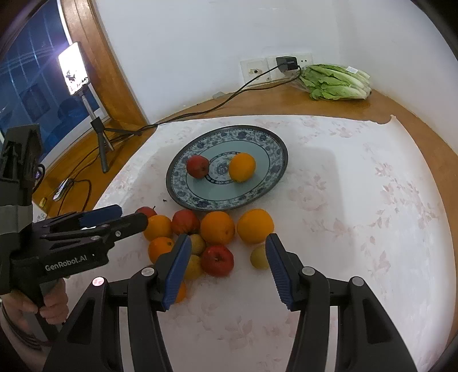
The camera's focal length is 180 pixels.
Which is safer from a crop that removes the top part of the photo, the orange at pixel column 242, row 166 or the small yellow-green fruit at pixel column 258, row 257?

the small yellow-green fruit

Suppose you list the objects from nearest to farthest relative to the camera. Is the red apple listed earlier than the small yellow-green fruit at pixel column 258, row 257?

no

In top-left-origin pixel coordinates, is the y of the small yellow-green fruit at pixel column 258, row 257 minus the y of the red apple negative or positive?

positive

